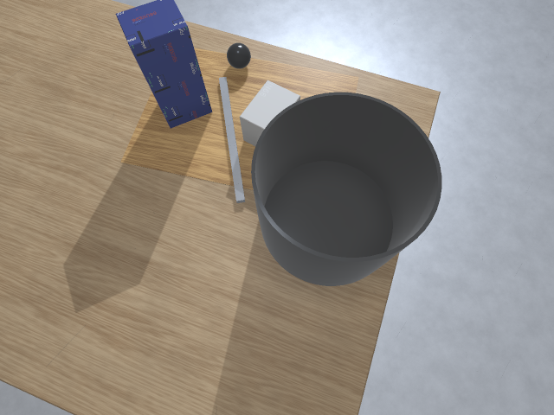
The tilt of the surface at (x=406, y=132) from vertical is 0 degrees.
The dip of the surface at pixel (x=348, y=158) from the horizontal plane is 88 degrees.
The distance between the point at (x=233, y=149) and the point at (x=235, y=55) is 16 centimetres.
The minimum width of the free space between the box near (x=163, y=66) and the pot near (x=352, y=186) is 16 centimetres.
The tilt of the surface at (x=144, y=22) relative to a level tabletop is 0 degrees.
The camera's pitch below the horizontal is 69 degrees.
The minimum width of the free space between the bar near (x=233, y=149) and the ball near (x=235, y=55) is 2 centimetres.
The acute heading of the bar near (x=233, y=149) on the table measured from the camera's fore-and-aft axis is 9 degrees.
